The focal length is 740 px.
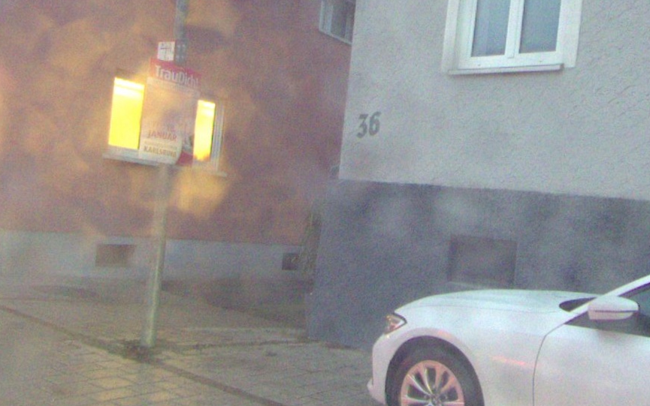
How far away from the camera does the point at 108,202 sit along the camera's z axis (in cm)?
1183

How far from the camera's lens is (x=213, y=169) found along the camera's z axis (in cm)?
1360

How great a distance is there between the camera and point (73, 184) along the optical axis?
11315mm

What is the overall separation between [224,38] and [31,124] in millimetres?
3957

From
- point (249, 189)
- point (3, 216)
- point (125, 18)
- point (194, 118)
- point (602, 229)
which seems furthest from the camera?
point (249, 189)

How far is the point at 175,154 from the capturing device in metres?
6.64

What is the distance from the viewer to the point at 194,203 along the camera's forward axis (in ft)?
43.3

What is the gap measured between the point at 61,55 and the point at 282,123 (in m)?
4.78

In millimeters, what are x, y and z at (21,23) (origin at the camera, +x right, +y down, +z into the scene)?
(-4133, -2360, 10522)

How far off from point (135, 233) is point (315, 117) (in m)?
4.93

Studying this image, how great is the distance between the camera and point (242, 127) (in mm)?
13927

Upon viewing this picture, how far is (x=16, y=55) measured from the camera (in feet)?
34.5

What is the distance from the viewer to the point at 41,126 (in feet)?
35.7

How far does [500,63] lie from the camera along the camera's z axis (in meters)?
6.86

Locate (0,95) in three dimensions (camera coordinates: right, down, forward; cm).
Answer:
(-437, -139, 1038)

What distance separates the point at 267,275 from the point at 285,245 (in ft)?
2.56

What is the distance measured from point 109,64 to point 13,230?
2.81m

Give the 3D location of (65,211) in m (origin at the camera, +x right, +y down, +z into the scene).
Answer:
(-3.82, 0.13, 11.24)

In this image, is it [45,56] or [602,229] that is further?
[45,56]

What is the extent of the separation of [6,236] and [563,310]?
8.78 meters

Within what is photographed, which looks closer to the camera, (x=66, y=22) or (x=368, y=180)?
(x=368, y=180)

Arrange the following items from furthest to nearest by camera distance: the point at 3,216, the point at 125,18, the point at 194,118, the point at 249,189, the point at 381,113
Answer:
the point at 249,189 → the point at 125,18 → the point at 3,216 → the point at 381,113 → the point at 194,118

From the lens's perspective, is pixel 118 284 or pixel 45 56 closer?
pixel 45 56
